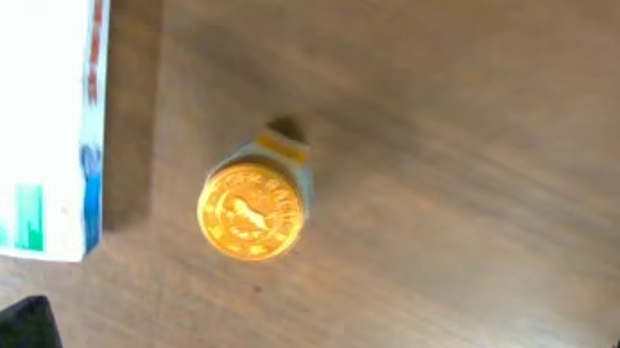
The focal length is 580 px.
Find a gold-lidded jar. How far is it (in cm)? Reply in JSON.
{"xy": [255, 205], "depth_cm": 21.5}
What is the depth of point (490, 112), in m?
0.258
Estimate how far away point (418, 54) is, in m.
0.253
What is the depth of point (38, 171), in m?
0.237
